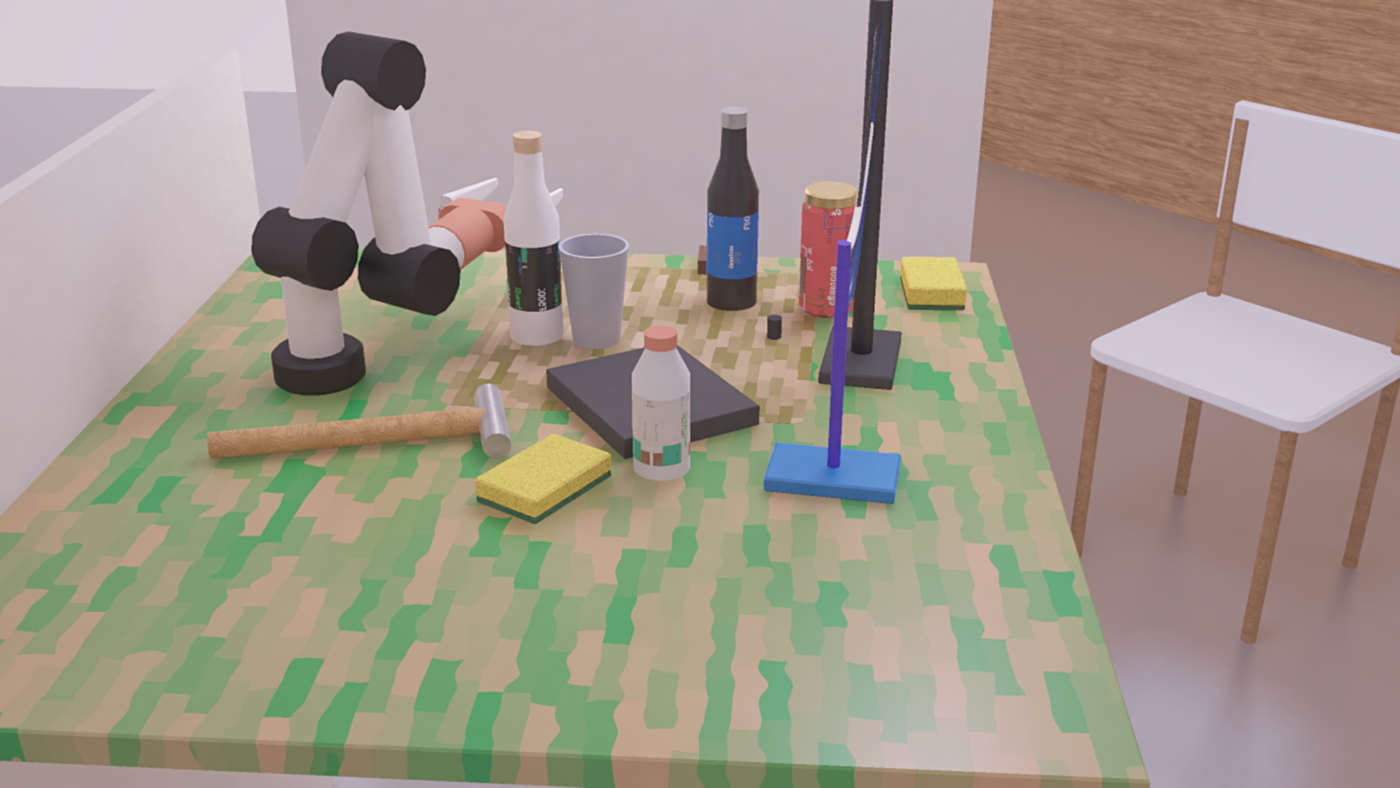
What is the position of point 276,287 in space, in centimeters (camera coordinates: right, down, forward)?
(-51.4, -12.9, 178.9)

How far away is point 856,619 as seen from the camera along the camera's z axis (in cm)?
116.3

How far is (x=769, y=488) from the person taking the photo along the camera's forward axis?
1342 millimetres

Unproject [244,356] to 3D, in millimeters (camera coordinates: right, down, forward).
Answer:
(-497, -41, 1607)

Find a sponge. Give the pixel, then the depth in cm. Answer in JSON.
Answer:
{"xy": [543, 478], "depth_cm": 131.6}

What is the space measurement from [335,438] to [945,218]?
1030 mm

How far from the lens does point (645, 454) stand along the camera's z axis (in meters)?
1.355

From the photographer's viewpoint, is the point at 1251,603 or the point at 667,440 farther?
the point at 1251,603

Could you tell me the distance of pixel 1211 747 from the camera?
7.923 ft

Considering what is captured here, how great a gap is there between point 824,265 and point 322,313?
0.558 meters

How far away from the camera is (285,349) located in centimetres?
153.9

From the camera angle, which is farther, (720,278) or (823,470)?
(720,278)

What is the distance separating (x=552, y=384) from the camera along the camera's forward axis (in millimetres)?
1522

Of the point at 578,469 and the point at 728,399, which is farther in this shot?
the point at 728,399

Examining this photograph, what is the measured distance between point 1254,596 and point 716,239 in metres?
1.455

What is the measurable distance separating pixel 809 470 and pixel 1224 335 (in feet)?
5.566

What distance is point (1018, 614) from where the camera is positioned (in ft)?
3.839

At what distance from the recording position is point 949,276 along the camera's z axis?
5.750 feet

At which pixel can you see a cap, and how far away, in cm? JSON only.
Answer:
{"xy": [774, 327], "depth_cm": 164.5}
